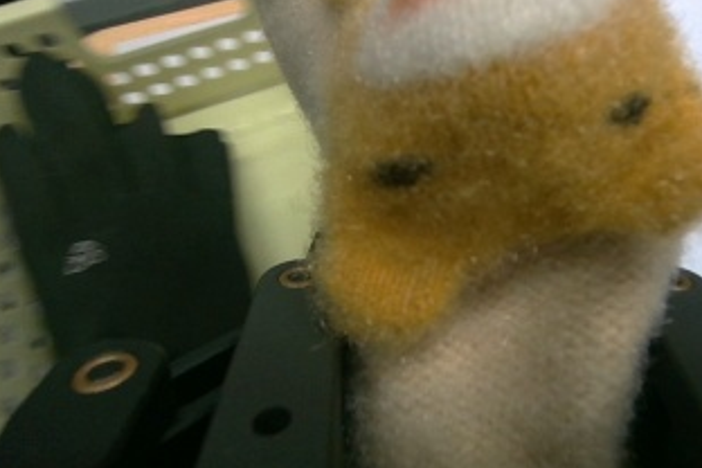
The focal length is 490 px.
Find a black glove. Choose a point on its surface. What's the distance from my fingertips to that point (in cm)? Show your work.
Where the fingertips would meet: at (469, 225), depth ~ 11.2 cm
Black glove: at (118, 194), depth ~ 21.9 cm
Forward = object depth - fingertip depth = 21.9 - 11.2 = 10.7 cm
Right of the fingertips ~ -14.9 cm
Down from the fingertips ~ -1.2 cm
Straight-line distance = sqrt(forward**2 + right**2 + down**2) = sqrt(10.7**2 + (-14.9)**2 + (-1.2)**2) = 18.4 cm
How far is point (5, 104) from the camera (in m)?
0.23
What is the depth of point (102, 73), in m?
0.25
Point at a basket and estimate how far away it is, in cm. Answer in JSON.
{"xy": [205, 73], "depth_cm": 27.2}
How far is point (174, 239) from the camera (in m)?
0.21
